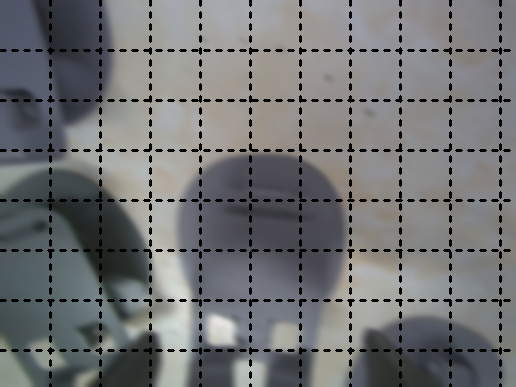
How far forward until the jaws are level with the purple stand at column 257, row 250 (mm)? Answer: 21 mm
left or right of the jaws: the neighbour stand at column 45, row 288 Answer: Left
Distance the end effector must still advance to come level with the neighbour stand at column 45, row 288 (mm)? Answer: 16 mm
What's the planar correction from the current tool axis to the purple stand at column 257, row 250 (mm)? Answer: Left: 3 mm, then up: 23 mm
